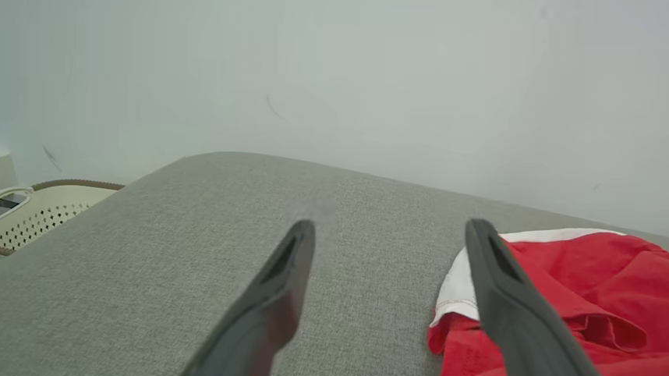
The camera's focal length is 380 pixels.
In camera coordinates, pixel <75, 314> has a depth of 24 centimeters.
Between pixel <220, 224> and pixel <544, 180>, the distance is 50 centimeters.
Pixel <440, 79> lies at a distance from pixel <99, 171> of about 63 centimeters.
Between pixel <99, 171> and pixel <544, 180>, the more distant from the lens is pixel <99, 171>.
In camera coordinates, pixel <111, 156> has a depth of 72 centimeters.
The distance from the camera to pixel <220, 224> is 33 centimeters.
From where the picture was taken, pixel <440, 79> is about 56 centimeters away.
